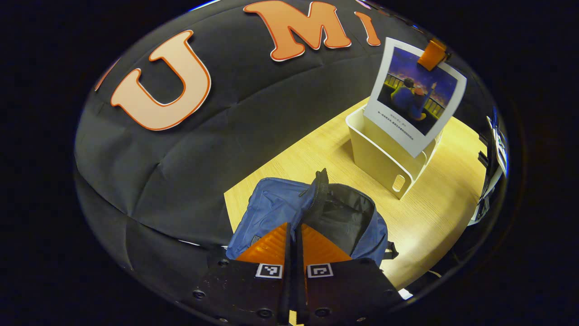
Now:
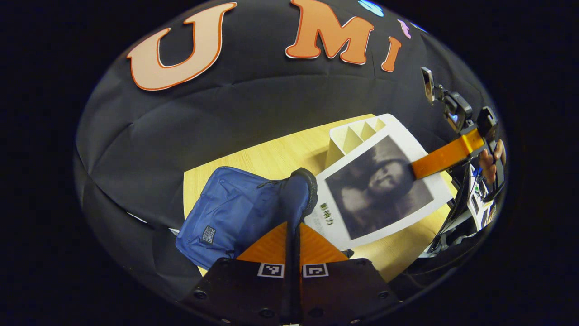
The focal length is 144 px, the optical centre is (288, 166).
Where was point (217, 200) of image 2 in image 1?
[262, 211]
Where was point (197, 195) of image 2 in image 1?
[243, 210]
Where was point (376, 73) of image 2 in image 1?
[367, 50]
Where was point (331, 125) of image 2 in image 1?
[348, 112]
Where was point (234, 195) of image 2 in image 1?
[278, 204]
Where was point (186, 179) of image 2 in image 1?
[227, 199]
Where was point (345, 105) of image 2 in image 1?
[353, 89]
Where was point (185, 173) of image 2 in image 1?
[225, 194]
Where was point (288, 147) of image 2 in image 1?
[314, 145]
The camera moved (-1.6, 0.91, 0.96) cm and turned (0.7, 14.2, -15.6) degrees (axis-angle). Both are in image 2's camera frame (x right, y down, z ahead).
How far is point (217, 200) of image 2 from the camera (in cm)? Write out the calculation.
Same point in image 1: (262, 211)
Lens distortion: too large to triangulate
Estimated depth ≈ 34.0 cm
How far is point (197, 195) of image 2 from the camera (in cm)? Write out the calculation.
Same point in image 1: (243, 210)
Lens distortion: too large to triangulate
Estimated depth ≈ 45.5 cm
